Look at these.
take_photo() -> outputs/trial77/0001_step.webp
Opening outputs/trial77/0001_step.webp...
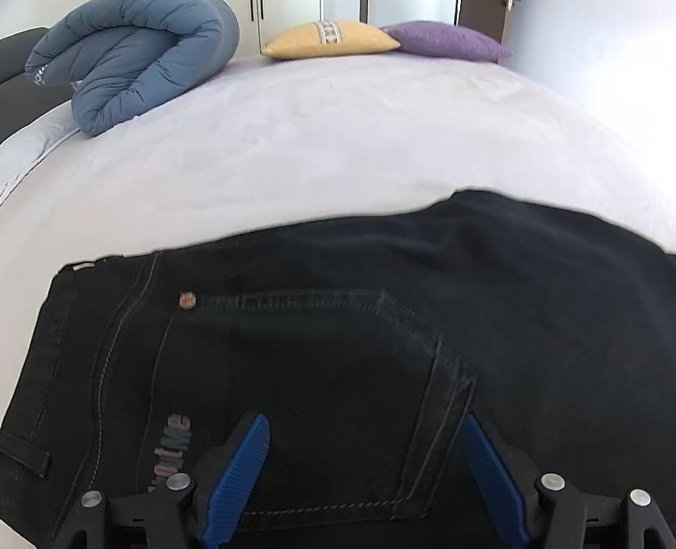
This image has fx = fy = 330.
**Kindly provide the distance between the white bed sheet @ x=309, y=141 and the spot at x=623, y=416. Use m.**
0.326 m.

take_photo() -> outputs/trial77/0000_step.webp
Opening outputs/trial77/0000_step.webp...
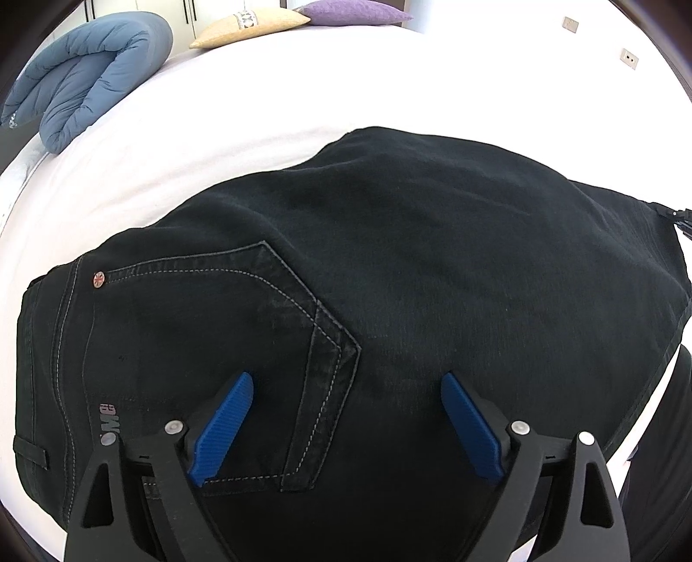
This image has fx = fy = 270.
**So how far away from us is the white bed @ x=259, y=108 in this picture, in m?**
0.243 m.

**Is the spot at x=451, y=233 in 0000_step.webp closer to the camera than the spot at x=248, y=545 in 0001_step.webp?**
Nope.

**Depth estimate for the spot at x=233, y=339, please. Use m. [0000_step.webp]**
0.120 m.

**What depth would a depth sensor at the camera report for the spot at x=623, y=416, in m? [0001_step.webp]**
0.099 m.

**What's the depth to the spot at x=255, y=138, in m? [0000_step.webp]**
0.215 m.

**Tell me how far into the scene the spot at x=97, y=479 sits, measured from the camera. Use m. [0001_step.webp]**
0.099 m.

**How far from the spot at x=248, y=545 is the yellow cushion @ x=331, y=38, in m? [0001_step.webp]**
0.948 m.

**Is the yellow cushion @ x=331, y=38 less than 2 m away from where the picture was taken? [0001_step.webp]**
Yep.

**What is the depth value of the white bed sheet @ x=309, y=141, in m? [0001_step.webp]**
0.310 m.

